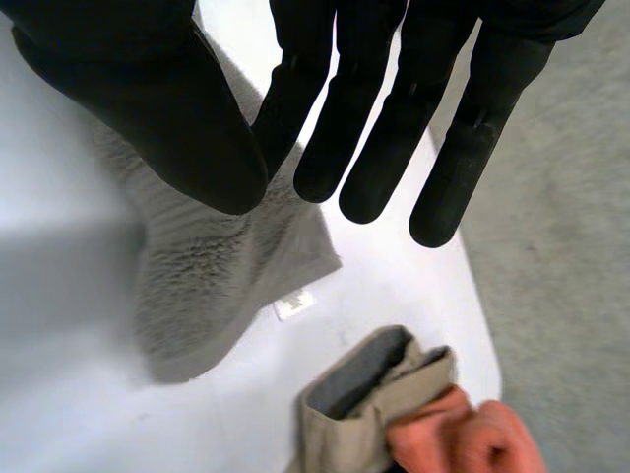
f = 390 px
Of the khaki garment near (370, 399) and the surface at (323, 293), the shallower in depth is the khaki garment near (370, 399).
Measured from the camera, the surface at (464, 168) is 4.5in away.
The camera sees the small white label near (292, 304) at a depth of 14.3in.
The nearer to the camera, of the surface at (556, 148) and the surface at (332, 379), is the surface at (332, 379).
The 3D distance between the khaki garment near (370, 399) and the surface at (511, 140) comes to 19.5in.
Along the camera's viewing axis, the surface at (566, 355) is 24.4in out.
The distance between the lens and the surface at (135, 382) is 9.9in.
